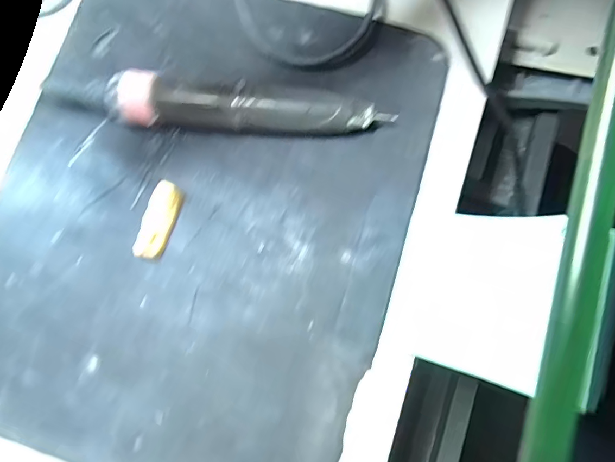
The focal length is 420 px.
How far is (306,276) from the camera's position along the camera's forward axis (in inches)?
9.30

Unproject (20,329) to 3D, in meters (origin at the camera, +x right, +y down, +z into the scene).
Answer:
(-0.163, 0.056, 0.237)

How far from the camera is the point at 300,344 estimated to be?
0.228 m

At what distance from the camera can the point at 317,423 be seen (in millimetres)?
219

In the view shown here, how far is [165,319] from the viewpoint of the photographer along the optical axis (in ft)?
0.767

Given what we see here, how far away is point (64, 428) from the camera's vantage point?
22.7 centimetres

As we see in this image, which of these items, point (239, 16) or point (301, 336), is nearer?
point (301, 336)

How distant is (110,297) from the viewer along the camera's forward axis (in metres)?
0.239

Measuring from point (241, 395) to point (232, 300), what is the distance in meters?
0.051

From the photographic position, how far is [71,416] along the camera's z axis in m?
0.227

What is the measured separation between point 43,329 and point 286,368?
14.0 cm

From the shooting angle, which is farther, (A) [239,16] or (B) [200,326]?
(A) [239,16]

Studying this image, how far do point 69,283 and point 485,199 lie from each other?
1.043 ft

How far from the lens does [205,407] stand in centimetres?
22.5

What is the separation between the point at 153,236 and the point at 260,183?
68 mm

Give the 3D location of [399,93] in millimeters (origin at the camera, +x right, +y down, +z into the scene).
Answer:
(56, -83, 251)

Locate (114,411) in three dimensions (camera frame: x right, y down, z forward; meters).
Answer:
(-0.105, 0.098, 0.227)

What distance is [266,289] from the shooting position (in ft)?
0.769

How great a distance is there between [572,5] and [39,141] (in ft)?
1.330

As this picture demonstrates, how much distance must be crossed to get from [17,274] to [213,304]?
0.117 metres

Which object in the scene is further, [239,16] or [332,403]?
[239,16]
